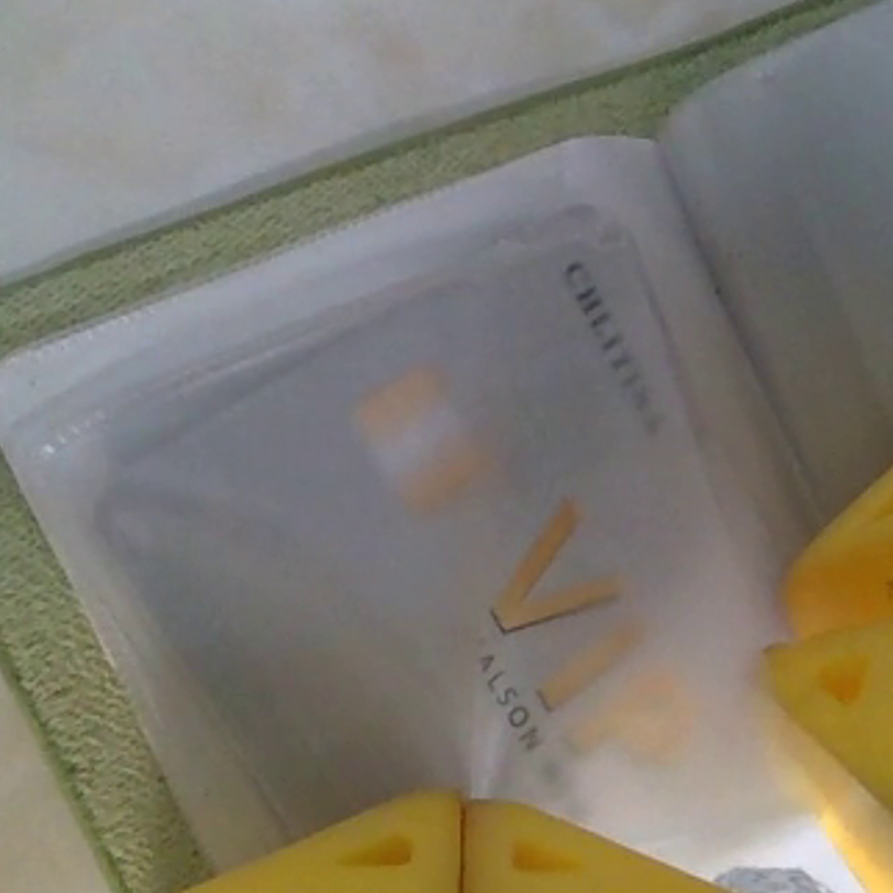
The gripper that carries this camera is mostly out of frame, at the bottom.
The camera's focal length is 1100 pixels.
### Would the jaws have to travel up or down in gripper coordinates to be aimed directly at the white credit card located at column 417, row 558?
up

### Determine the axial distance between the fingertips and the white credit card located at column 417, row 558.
1.5 centimeters

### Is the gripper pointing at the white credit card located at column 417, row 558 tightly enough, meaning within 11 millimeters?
no

